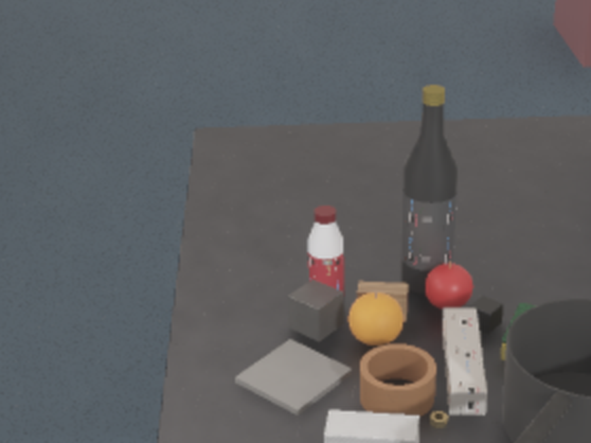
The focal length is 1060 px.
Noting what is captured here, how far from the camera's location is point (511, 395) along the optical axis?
1.215 meters

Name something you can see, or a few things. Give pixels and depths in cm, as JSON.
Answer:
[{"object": "pot", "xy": [585, 365], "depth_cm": 133.6}, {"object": "box", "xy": [464, 361], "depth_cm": 132.3}, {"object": "bottle", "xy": [428, 196], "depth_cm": 144.8}, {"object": "tile", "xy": [293, 376], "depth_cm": 135.3}]

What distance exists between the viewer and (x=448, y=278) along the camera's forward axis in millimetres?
1454

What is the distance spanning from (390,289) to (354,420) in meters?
0.282

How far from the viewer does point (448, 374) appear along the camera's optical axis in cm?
132.2

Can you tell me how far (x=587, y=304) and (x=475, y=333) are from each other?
0.515 feet

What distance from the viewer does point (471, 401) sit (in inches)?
50.15

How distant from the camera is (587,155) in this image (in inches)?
75.03

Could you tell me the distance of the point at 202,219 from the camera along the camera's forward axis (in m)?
1.741

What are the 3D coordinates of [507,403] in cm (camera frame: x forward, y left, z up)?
(123.4, -25.2, -21.7)

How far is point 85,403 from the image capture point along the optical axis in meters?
2.370

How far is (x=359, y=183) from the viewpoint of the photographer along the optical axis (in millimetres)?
1836

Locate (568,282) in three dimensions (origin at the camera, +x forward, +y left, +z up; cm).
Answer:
(153.8, -40.5, -9.0)
